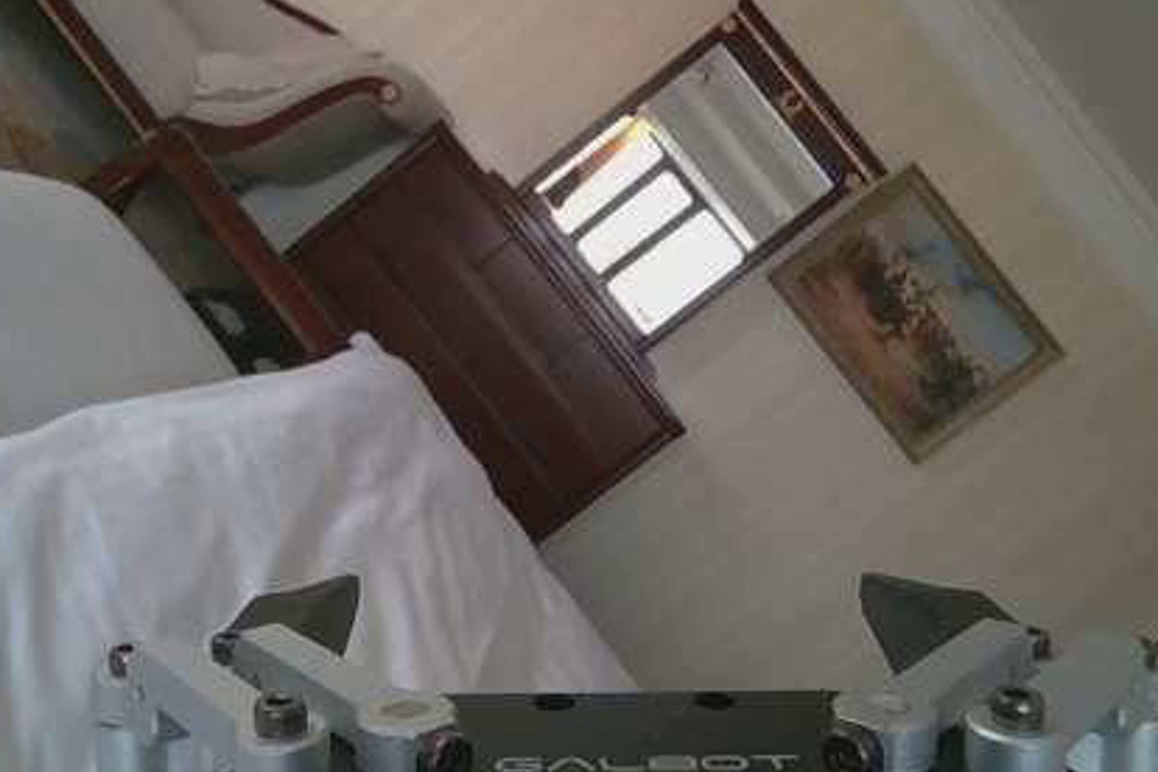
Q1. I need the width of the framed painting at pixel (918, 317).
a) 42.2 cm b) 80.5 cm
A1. b

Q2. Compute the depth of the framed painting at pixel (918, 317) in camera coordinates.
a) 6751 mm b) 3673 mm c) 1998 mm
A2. b

